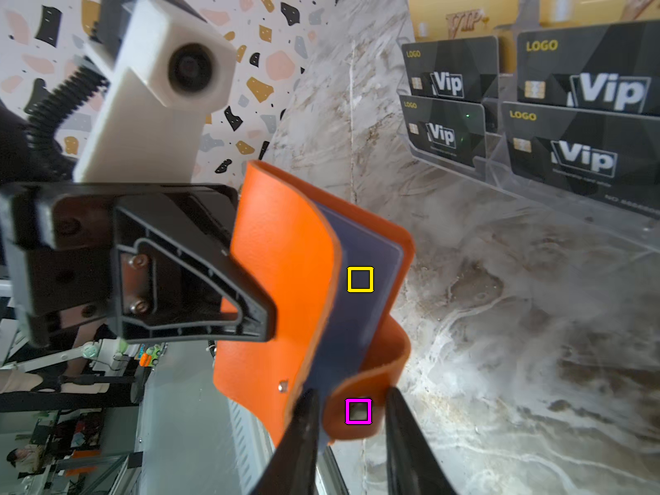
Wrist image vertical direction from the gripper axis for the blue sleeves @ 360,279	up
